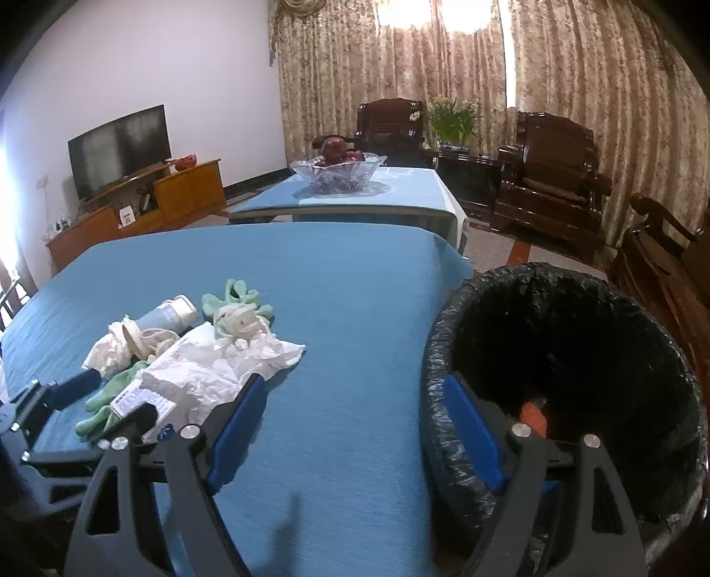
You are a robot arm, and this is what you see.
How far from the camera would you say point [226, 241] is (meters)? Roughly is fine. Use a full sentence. The estimated depth of point [226, 241] from the camera is 0.47 meters.
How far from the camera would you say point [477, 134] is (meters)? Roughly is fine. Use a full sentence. The estimated depth of point [477, 134] from the camera is 1.99 meters.
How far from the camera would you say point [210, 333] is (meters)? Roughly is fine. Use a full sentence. The estimated depth of point [210, 333] from the camera is 0.21 meters.
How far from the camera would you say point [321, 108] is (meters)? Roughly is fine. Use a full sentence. The estimated depth of point [321, 108] from the camera is 2.81 meters.
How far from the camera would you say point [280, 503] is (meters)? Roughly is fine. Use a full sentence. The estimated depth of point [280, 503] from the camera is 0.13 meters.
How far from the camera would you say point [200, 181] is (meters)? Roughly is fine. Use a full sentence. The estimated depth of point [200, 181] from the camera is 2.37 meters.
